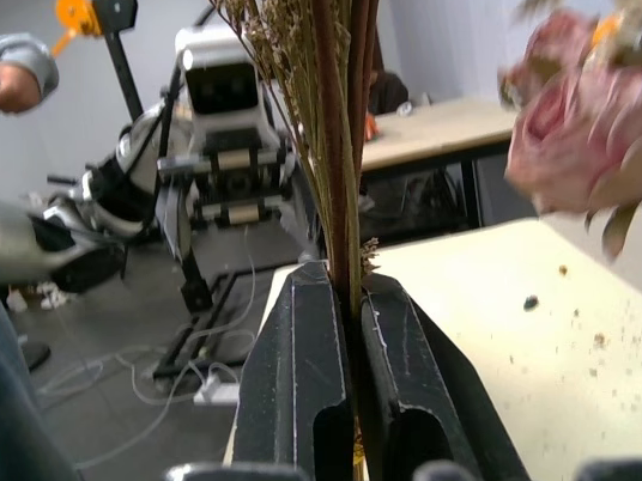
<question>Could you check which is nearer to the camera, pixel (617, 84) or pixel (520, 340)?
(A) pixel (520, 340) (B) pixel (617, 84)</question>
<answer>B</answer>
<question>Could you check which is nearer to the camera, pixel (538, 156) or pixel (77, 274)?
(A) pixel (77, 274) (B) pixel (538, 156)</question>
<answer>B</answer>
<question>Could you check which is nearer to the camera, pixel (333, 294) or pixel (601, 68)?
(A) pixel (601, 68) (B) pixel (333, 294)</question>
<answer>B</answer>
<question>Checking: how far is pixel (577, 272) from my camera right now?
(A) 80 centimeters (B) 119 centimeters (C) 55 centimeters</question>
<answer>C</answer>
